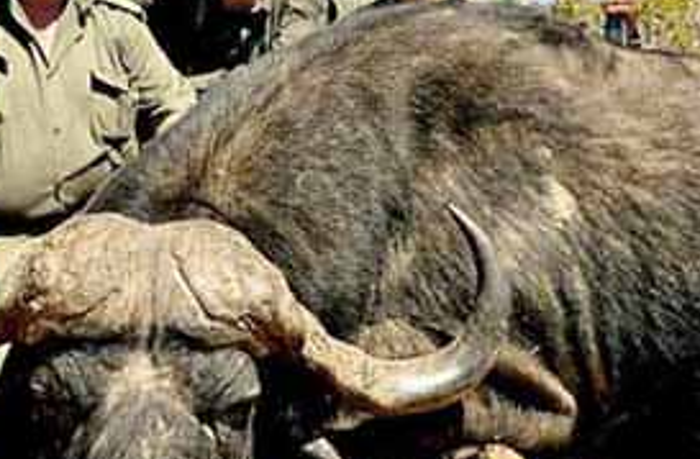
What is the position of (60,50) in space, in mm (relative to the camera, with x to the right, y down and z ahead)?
(-1120, -696, 7608)

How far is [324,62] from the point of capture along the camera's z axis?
6.10 metres

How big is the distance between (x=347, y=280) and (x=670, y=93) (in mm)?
1392

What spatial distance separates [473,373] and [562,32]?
5.54 ft

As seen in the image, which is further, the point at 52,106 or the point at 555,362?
the point at 52,106

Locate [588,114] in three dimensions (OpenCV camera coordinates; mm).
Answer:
(772, -374, 6245)

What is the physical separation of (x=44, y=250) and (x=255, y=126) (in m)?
1.00

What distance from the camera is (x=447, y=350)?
5242 millimetres

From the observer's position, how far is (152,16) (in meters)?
8.70

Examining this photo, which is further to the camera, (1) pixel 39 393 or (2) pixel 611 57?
(2) pixel 611 57

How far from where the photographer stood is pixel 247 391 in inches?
198

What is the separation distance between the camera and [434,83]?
6151 mm

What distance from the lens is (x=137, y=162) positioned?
589 cm

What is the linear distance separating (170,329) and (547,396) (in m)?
1.63

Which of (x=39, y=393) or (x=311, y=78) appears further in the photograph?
(x=311, y=78)

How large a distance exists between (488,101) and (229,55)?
262 centimetres

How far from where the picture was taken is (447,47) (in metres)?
6.25

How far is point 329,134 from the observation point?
232 inches

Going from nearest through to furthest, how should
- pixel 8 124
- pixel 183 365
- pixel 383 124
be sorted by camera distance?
pixel 183 365, pixel 383 124, pixel 8 124

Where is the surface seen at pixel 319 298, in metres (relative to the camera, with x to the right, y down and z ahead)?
(-0.09, 0.20, 5.67)

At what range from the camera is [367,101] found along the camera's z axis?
6.02 metres

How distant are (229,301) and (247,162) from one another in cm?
85

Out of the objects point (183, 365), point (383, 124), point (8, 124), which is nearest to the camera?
point (183, 365)
